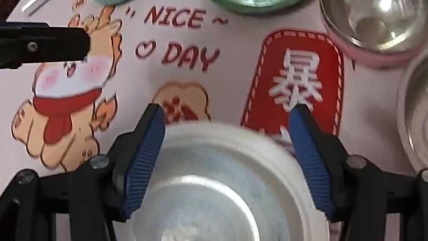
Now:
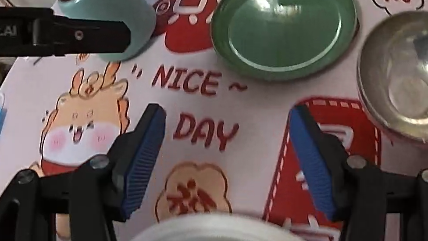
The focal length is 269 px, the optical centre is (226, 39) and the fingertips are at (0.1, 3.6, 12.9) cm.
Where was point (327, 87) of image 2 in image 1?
[296, 20]
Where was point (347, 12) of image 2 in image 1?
out of view
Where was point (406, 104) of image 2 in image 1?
[363, 33]
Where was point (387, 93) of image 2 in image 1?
[347, 21]
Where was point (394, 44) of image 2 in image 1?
out of view
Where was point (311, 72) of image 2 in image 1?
[283, 7]
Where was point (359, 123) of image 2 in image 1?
[325, 51]
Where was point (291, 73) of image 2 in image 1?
[266, 9]
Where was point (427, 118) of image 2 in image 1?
[382, 44]
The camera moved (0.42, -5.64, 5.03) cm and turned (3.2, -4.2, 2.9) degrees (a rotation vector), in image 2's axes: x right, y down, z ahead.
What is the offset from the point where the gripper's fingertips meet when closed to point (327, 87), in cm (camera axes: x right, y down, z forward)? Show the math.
In image 1: (296, 20)
Lens distortion: too large to triangulate
Depth ≈ 25.5 cm
Right of the camera ≈ 10.2 cm
Down from the camera ≈ 4.9 cm
Offset = (right, down, depth) − fingertips = (10.2, 4.9, 25.5) − (0.1, 3.6, 12.9) = (10.1, 1.3, 12.6) cm
Between the fingers? no
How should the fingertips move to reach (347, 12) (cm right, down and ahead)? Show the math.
In image 1: out of view, so can't triangulate
Depth ≈ 28.4 cm
Right of the camera ≈ 13.8 cm
Down from the camera ≈ -3.1 cm
Offset = (right, down, depth) − fingertips = (13.8, -3.1, 28.4) − (0.1, 3.6, 12.9) = (13.7, -6.7, 15.5) cm
Between the fingers? no
